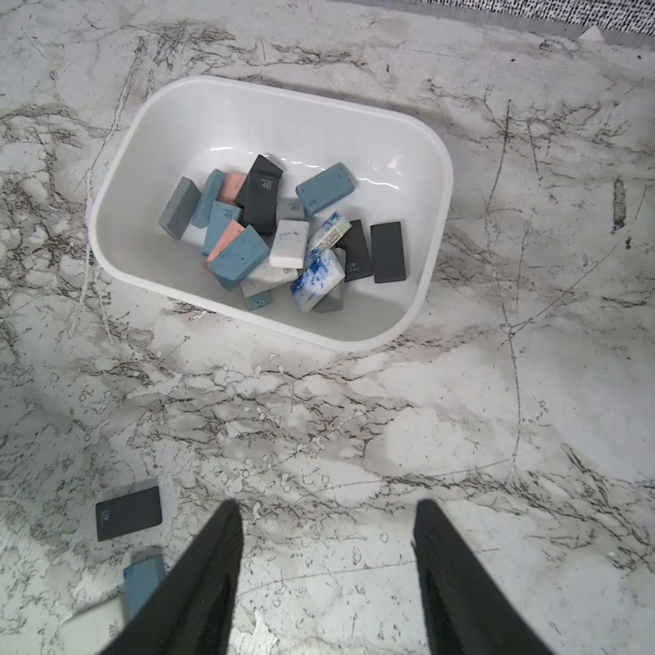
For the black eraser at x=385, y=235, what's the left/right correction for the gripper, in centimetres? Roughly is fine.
4 cm right

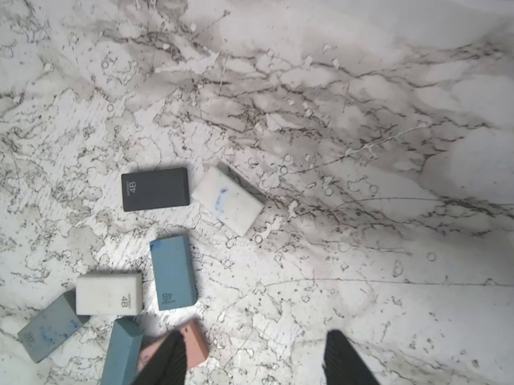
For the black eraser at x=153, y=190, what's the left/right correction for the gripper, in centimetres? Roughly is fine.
7 cm left

